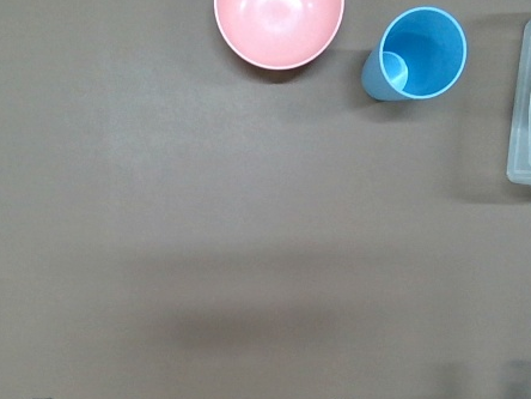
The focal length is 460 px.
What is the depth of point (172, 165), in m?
0.554
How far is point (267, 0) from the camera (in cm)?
51.6
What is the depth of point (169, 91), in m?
0.542
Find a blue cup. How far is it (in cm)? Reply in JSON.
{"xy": [417, 61], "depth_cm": 51.4}
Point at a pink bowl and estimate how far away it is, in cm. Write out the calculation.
Pixel: (279, 2)
Endpoints: (215, 11), (342, 11)
Span in the image = 342 - 215 = 127 px
Real span ~ 13.5 cm
Depth = focal length * real span / span in the image = 460 * 13.5 / 127 = 48.9 cm
